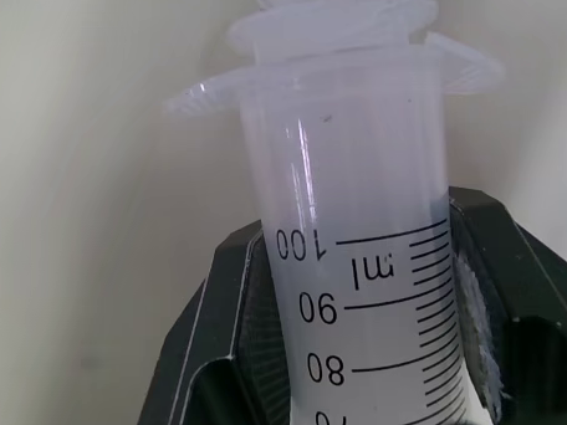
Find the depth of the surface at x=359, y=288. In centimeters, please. Approximately 7.6cm.
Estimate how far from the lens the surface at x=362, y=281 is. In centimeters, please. Somewhere near 7.6cm.
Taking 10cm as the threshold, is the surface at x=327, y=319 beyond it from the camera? No
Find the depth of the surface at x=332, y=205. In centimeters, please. 7.5cm.
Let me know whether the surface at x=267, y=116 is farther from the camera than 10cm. No
